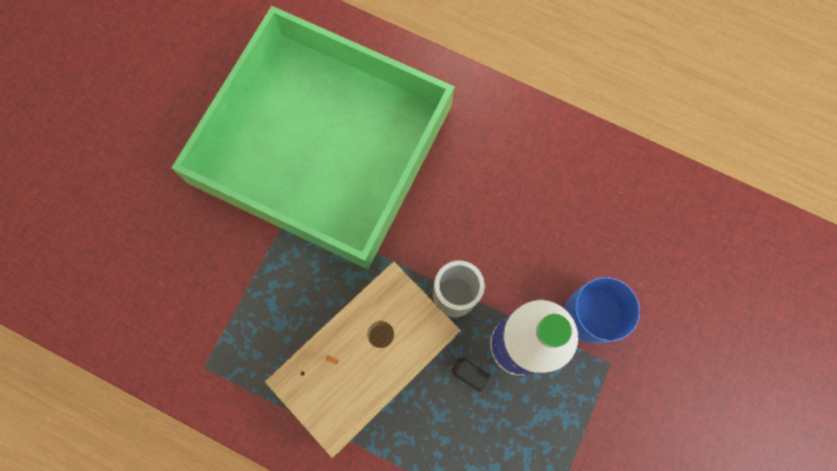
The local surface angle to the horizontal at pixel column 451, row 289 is 0°.
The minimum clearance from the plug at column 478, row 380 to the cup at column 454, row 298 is 5 centimeters.
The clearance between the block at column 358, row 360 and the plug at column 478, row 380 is 2 centimeters.
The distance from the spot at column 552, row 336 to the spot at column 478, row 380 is 18 centimeters.
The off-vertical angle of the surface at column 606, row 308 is 90°.
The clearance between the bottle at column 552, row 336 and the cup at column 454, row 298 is 3 centimeters.
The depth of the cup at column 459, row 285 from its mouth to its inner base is 8 centimeters.
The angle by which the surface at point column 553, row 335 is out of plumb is 90°.
